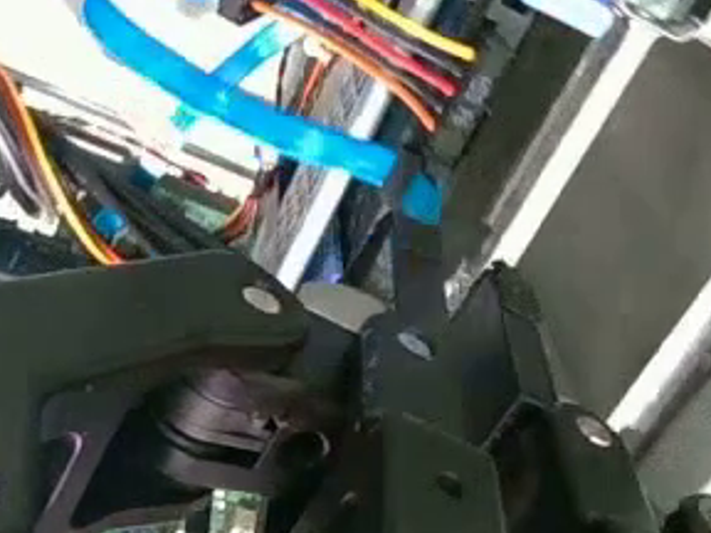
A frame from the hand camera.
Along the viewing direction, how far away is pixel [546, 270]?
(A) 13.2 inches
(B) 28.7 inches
(A)

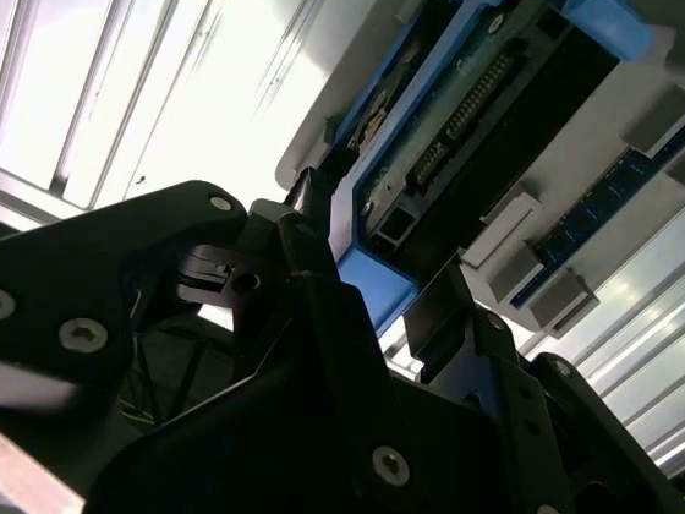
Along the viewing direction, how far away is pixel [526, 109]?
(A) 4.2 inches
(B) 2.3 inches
(A)

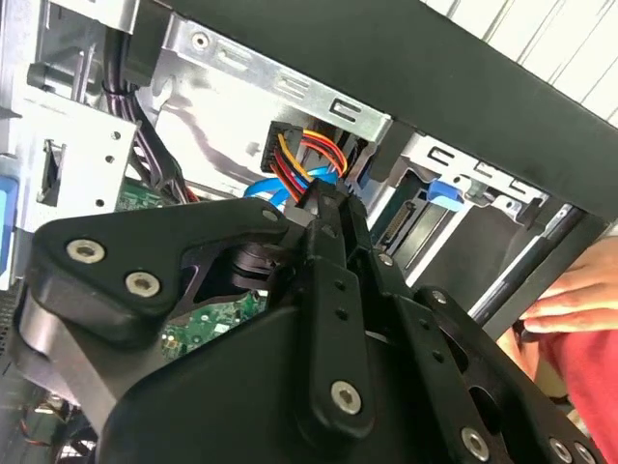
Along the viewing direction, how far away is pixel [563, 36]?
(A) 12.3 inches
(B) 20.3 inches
(A)

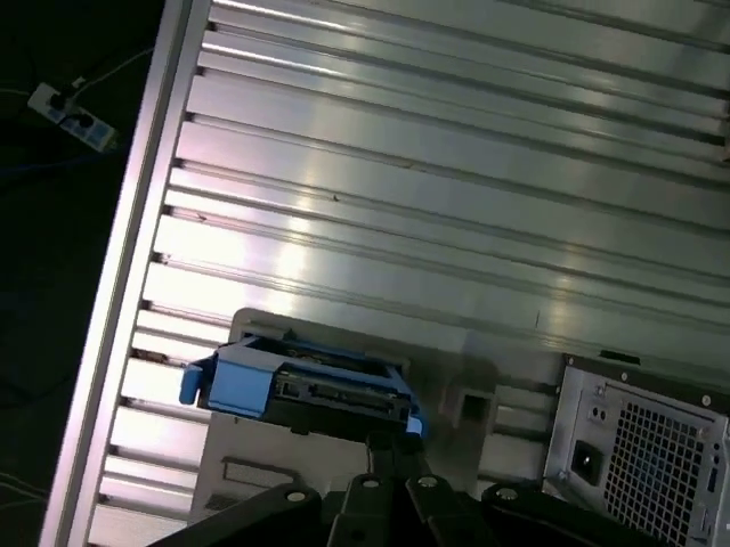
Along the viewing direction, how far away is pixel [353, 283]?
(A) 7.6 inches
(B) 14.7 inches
(B)

